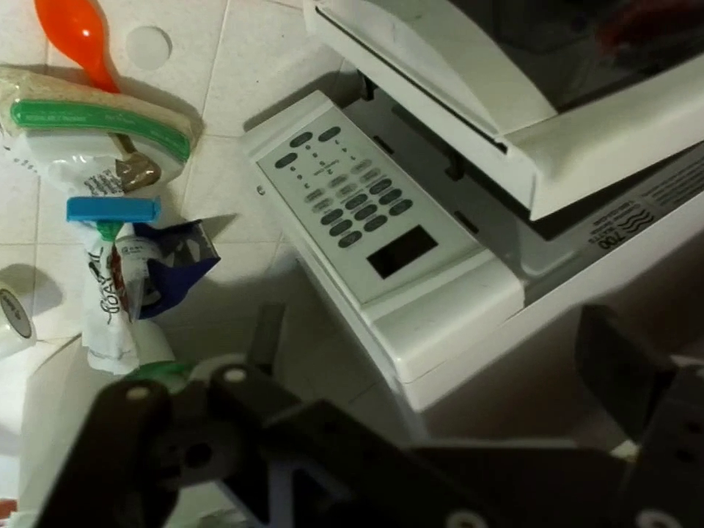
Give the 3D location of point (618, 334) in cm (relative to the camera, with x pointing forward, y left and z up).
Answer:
(14.1, -6.8, -1.8)

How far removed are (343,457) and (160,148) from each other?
0.320 m

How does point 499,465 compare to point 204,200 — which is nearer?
point 499,465

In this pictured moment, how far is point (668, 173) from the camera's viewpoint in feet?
1.118

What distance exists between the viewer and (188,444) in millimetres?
111

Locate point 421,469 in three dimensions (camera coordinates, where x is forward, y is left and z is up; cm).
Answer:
(7.9, -1.0, -3.0)

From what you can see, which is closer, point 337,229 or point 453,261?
point 453,261

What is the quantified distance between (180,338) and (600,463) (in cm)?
51.3

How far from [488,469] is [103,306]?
0.329 m

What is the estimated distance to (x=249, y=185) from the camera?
0.478 metres

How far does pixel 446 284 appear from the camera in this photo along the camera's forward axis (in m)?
0.296

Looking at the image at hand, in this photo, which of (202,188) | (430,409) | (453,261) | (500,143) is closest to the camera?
(500,143)

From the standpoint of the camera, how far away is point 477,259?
0.299 m

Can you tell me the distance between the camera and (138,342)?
18.77 inches

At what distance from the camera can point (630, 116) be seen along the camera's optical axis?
0.252m

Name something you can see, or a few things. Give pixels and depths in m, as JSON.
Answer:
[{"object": "orange spoon", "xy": [75, 36], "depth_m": 0.327}]

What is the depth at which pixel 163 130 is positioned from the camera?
366mm

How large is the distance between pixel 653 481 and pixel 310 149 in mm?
331
